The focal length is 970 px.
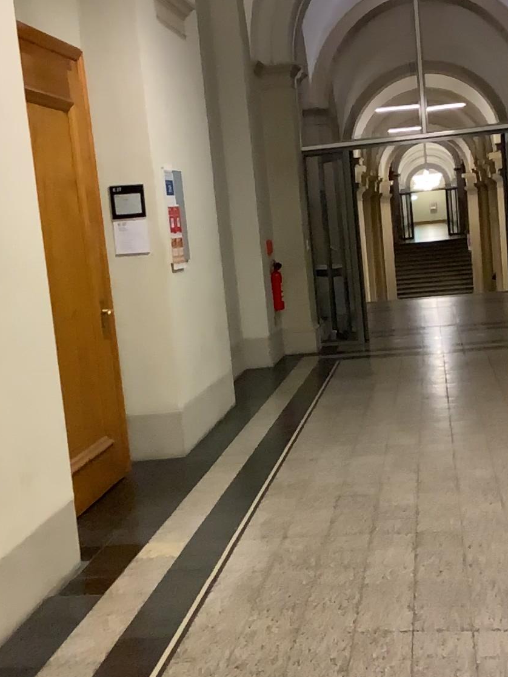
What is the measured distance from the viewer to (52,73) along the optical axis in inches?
168

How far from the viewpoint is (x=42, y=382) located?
4.05 meters

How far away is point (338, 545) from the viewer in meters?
4.19

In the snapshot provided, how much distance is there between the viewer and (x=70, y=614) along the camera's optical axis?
373 centimetres

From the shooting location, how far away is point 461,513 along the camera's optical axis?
4425 mm

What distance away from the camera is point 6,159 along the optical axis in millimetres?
3804

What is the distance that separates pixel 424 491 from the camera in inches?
190

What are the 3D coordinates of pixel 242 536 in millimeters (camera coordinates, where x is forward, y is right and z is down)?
(4431, -49, 904)

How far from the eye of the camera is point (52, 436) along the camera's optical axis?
4080 millimetres

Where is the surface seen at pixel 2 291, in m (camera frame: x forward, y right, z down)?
(3.73, -0.96, -0.18)

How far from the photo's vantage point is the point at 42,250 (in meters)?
4.70
